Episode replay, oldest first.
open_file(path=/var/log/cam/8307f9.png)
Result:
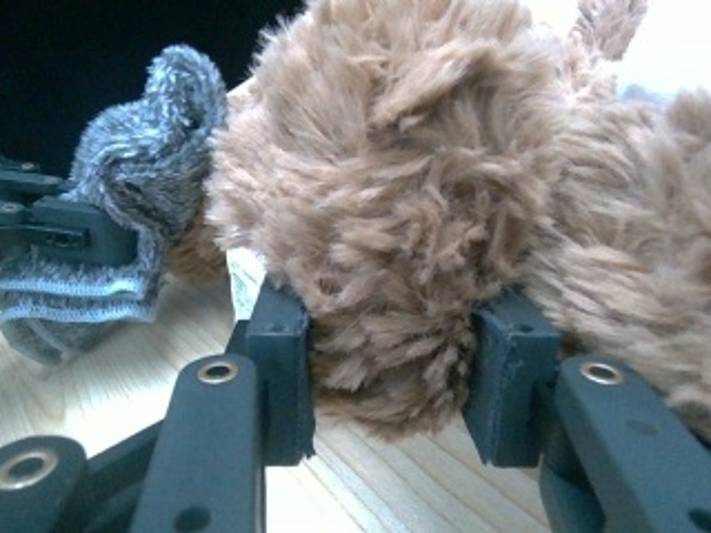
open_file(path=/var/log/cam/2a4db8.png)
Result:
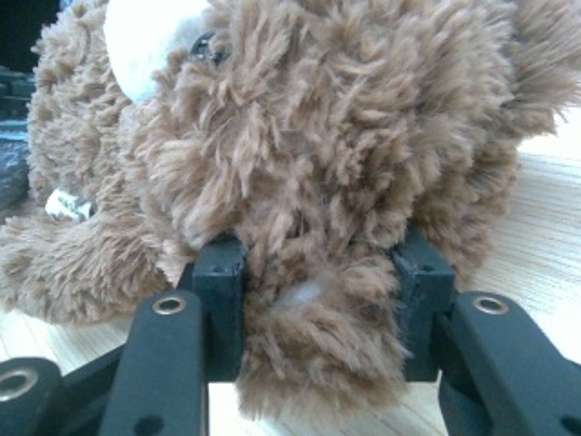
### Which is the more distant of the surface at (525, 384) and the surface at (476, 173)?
the surface at (476, 173)

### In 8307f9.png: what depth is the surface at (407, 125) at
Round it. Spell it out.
eight centimetres

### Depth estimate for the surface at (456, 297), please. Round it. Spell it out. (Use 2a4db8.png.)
seven centimetres

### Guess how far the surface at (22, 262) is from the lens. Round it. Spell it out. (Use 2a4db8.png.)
sixteen centimetres

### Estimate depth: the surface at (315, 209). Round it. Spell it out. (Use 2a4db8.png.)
eight centimetres

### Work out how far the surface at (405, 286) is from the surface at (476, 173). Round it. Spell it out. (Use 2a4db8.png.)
three centimetres

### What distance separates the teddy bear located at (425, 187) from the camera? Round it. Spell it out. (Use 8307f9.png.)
eight centimetres

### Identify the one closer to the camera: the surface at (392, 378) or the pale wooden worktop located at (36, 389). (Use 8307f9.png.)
the surface at (392, 378)

